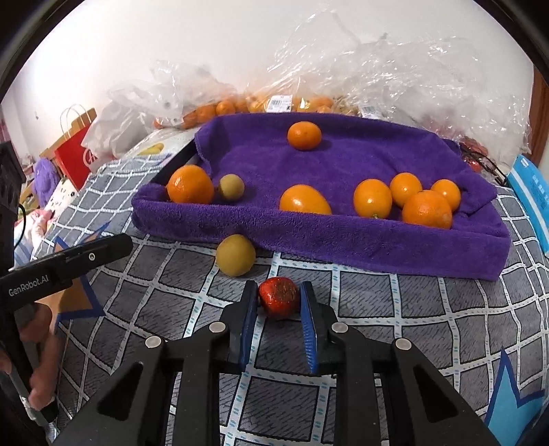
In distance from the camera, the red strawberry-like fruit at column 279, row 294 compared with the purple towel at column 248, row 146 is closer.
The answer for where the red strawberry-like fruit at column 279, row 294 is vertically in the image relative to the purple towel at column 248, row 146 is down.
